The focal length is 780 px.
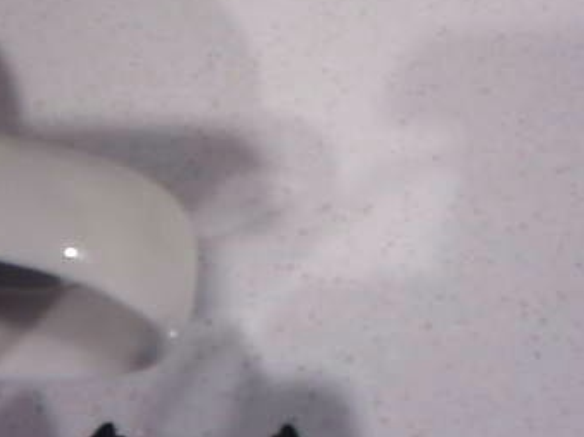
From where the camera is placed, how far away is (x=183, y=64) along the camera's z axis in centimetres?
20.4

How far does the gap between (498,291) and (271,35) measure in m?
0.090

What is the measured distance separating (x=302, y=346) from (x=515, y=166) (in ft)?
0.251

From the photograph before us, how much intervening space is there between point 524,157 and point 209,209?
85mm

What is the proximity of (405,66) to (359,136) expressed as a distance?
0.028m

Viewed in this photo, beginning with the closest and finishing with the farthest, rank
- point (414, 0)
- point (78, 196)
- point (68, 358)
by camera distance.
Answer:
point (78, 196)
point (68, 358)
point (414, 0)

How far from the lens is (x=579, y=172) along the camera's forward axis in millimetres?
209

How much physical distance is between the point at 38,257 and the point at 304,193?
0.101m

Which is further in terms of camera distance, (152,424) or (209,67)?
(209,67)

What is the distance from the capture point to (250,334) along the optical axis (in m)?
0.177

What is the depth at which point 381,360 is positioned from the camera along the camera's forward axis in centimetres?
17.9

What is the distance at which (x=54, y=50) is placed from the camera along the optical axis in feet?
0.654

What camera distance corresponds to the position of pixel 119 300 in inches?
4.21

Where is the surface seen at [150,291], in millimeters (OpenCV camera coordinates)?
(-19, 10, 108)

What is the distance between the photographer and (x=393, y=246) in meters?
0.191

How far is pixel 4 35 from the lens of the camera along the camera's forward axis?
0.652 feet

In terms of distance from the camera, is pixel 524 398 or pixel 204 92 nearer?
pixel 524 398

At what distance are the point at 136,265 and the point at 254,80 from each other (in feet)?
0.356

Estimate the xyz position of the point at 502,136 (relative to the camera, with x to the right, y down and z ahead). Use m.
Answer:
(0.056, -0.022, 0.210)

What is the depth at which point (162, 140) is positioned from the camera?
0.193 m

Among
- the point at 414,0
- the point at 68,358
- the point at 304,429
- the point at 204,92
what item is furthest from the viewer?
the point at 414,0

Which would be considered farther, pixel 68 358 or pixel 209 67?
pixel 209 67

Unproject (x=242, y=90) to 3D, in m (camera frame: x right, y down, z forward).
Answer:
(-0.013, -0.034, 0.203)
